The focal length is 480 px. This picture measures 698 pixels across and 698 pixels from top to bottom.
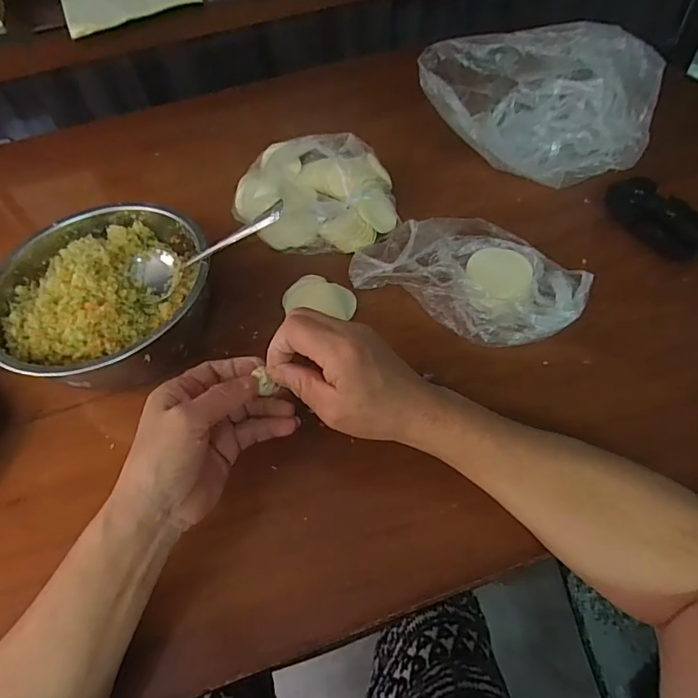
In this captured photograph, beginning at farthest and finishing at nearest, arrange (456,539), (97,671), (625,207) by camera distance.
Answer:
(625,207) → (456,539) → (97,671)

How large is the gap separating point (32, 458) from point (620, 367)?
50.2 centimetres

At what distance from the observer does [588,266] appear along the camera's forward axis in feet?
1.652

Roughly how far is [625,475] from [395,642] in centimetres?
39.6

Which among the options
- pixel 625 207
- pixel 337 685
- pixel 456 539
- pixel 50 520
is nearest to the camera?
pixel 456 539

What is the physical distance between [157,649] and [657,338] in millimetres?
469

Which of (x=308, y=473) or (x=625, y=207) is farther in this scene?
(x=625, y=207)

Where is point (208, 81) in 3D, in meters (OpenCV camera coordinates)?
(-0.248, -0.472, 0.850)

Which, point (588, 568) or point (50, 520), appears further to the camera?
point (50, 520)

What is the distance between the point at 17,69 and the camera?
73.5cm

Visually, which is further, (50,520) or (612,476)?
(50,520)

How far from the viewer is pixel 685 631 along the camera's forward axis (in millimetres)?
262

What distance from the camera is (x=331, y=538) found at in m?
0.350

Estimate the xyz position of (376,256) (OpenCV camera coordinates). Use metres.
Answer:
(0.028, -0.092, 0.475)

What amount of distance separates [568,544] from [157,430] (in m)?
0.268

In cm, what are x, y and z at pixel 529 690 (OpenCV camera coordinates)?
(37.7, 71.5, 100.7)

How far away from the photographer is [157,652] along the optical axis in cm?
31.4

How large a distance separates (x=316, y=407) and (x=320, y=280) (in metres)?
0.184

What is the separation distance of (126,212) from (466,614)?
23.05 inches

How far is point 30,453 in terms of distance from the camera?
0.405m

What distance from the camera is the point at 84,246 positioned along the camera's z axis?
1.434 feet

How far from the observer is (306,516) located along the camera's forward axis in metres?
0.356

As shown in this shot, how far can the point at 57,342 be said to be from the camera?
1.292ft
